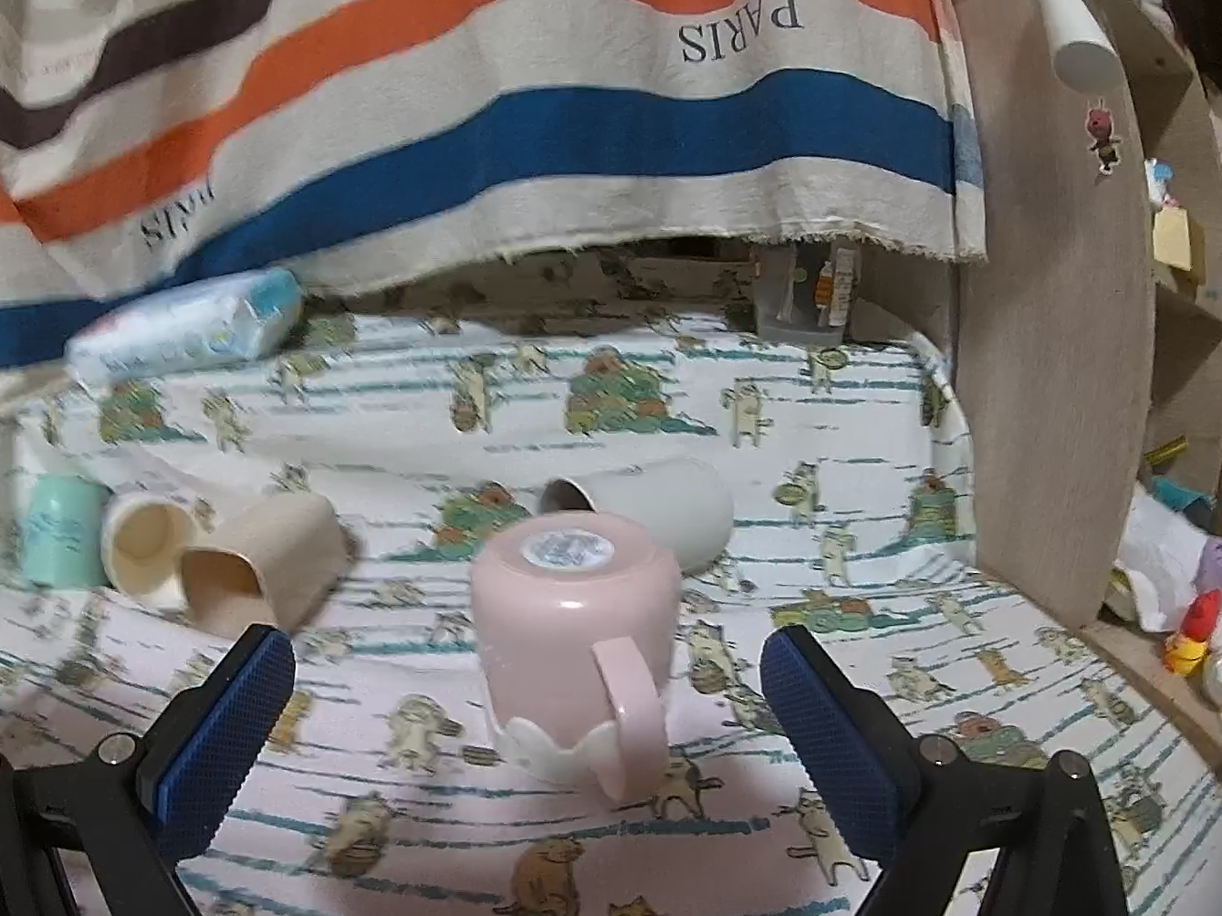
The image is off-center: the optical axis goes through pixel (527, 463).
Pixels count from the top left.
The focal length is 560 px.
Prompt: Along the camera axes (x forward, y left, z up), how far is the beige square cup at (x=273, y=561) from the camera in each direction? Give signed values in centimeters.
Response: (29.2, 14.6, -5.3)

